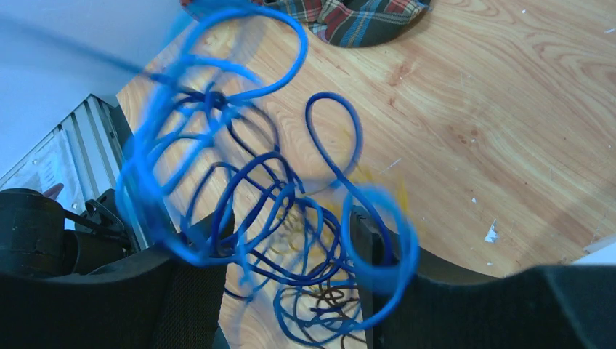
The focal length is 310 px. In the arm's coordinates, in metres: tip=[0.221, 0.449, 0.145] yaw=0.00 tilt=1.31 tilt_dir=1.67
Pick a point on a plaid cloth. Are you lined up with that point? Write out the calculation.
Plaid cloth: pixel (351, 23)
Going straight down, the gripper lands at: (355, 256)
Offset right in the picture ≈ 0.018 m
Offset up in the picture ≈ 0.236 m
Picture right, in the arm's axes = (cos(yaw), sin(yaw)) = (cos(0.00), sin(0.00)) = (1.000, 0.000)
Picture up, in the arm's axes = (-sin(yaw), cos(yaw)) = (0.000, 1.000)
Move = offset right × picture right + offset up × picture up = 0.018 × (1.000, 0.000) + 0.236 × (0.000, 1.000) = (0.018, 0.236) m
Target = tip + move = (0.221, 0.449) + (0.018, 0.236) = (0.239, 0.685) m
Length of the move = √(0.018² + 0.236²) = 0.237 m
Lined up (within 0.02 m)? 0.237 ≥ 0.02, so no
